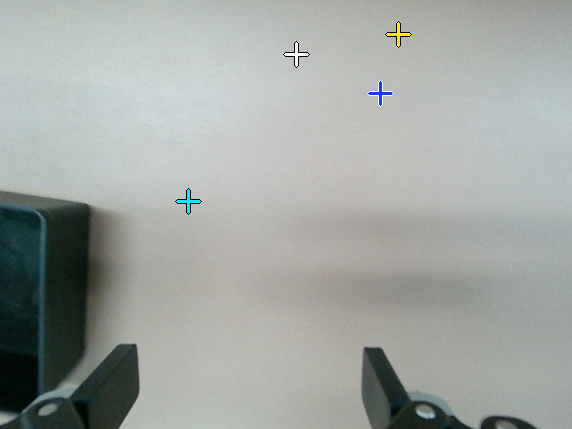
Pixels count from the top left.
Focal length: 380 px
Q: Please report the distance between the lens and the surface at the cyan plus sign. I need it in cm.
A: Roughly 47.8 centimetres from the viewpoint.
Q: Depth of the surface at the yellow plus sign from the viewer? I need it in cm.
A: It's roughly 43.2 centimetres from the lens.
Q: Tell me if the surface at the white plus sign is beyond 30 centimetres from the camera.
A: yep
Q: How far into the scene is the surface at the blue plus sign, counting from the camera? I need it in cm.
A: 44.4 centimetres from the camera.
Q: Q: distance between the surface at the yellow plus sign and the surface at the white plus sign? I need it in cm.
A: Around 11.9 centimetres.
